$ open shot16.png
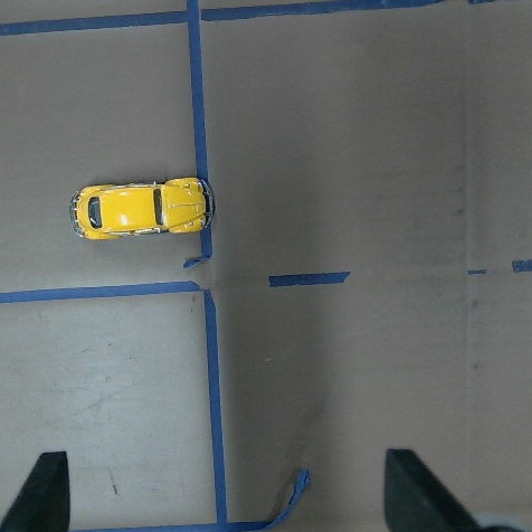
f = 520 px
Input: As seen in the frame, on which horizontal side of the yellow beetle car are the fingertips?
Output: right
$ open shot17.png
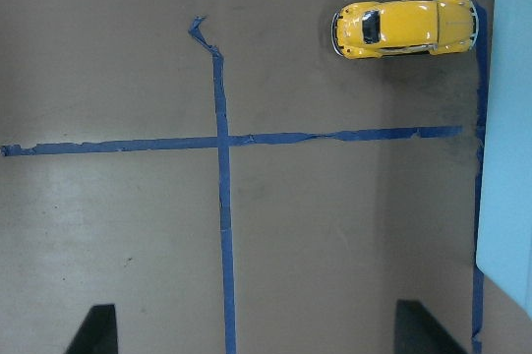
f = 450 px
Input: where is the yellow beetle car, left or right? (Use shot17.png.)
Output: right
